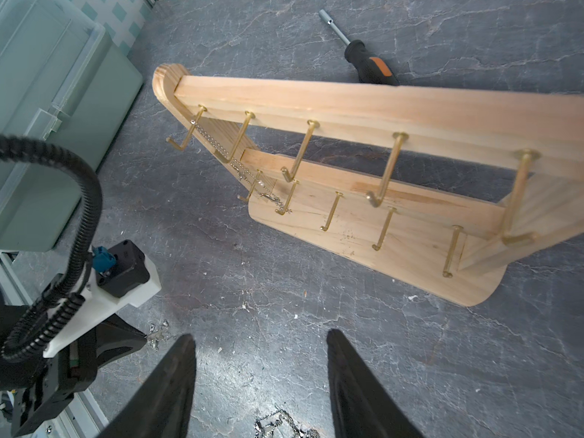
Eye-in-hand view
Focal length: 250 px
A gripper heading camera-right to come level with the screwdriver at column 374, row 72 halts here. Which error is this, stopped short or overshot? Answer: stopped short
For a narrow frame that holds only half the photo, left or right, which half should go in so the part of the light-wood jewelry display stand at column 443, row 240 is excluded? Answer: left
